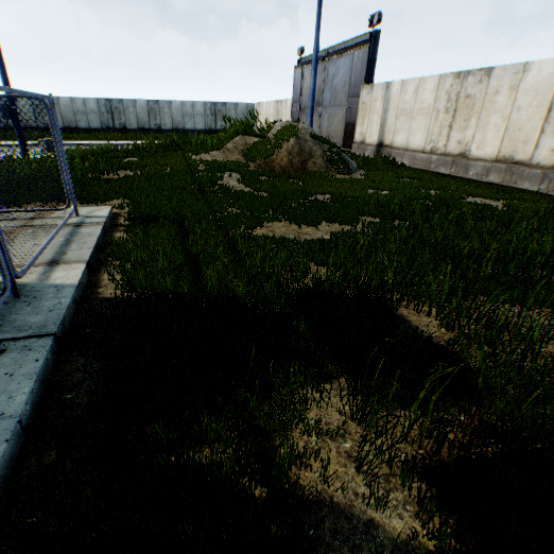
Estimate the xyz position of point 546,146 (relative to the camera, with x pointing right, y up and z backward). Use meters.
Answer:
(8.17, 3.94, -11.14)

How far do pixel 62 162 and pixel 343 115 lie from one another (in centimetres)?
1976

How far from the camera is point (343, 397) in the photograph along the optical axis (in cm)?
261

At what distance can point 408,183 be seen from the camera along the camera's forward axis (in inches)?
486

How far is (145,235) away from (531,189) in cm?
1205

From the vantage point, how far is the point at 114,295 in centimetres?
425

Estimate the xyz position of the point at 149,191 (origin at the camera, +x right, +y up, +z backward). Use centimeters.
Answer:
(-346, 228, -902)

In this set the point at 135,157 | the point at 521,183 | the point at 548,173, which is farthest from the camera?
the point at 135,157

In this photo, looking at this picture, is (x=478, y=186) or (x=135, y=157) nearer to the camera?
(x=478, y=186)

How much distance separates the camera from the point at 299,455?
2.27 metres

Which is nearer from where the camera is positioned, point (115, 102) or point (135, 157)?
point (135, 157)

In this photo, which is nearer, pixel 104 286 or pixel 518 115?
pixel 104 286

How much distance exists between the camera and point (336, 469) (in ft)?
6.67

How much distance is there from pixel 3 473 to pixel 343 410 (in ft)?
7.73

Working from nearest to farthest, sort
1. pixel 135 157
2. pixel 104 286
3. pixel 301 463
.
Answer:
1. pixel 301 463
2. pixel 104 286
3. pixel 135 157

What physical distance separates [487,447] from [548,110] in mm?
12464

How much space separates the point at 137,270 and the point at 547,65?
526 inches

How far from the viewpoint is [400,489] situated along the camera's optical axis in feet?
7.04

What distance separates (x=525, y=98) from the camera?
11.6 metres

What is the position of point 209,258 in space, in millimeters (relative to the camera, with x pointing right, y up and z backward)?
(-1054, 278, -5182)

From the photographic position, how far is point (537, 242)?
5820 millimetres

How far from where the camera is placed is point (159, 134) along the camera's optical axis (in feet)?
112

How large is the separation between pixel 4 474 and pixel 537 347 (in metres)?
4.29
